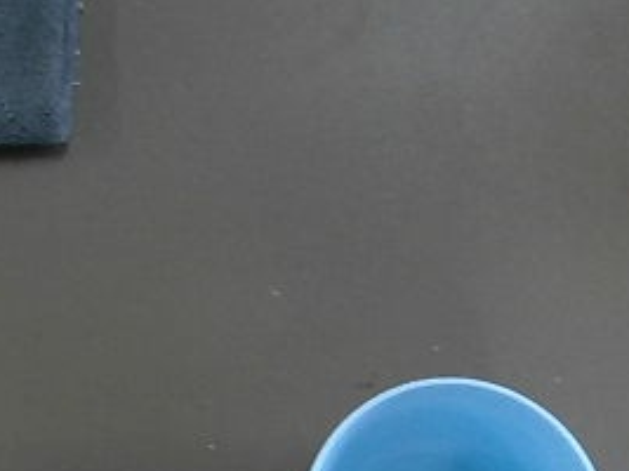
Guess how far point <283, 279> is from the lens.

Point <283, 279> sits about 35.0 centimeters away.

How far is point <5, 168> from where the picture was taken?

Maybe 35.5 centimeters.

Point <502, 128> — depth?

Close to 36.4 centimeters.

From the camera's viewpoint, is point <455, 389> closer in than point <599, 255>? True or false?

True.

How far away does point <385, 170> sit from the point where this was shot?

Somewhere near 35.9 centimeters.

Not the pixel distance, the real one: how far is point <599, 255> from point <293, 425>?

11.2 centimeters or so.

